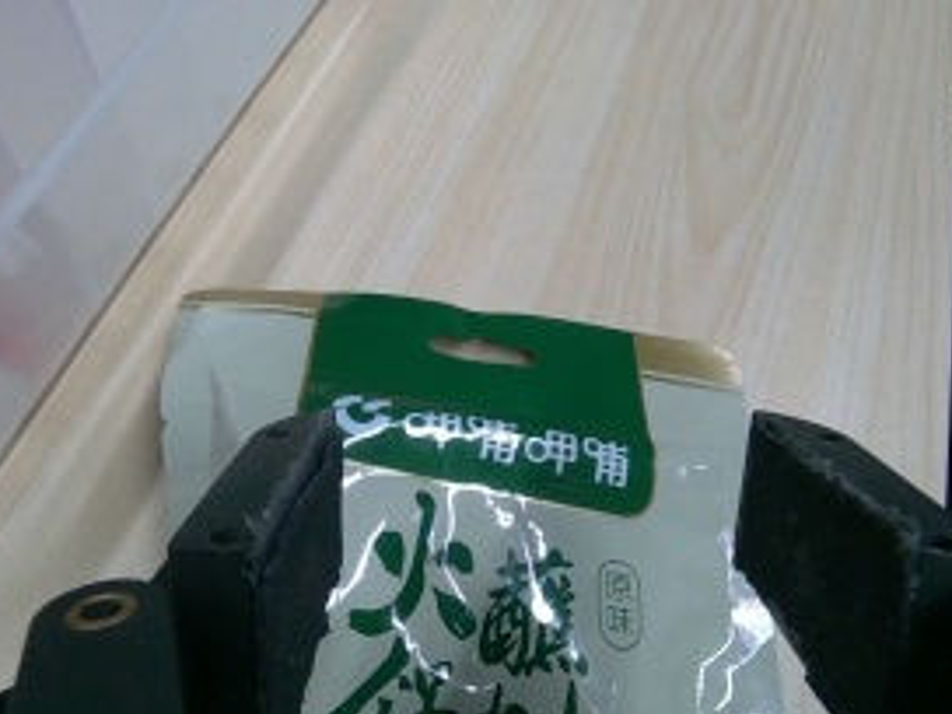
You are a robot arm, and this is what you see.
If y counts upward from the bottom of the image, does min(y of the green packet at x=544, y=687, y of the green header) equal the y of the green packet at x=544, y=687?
yes

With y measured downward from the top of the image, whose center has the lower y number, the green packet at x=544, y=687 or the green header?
the green header

